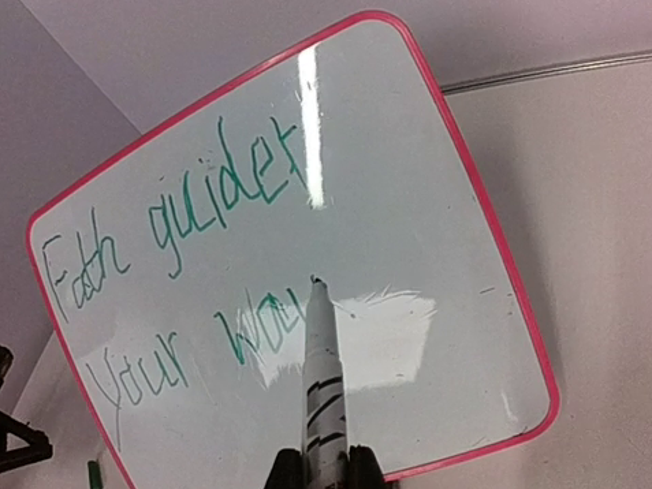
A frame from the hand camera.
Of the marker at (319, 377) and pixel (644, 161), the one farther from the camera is pixel (644, 161).
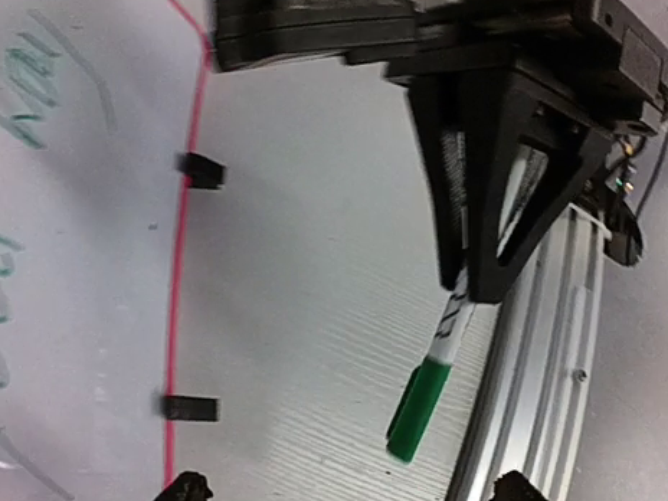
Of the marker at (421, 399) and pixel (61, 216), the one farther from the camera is pixel (61, 216).
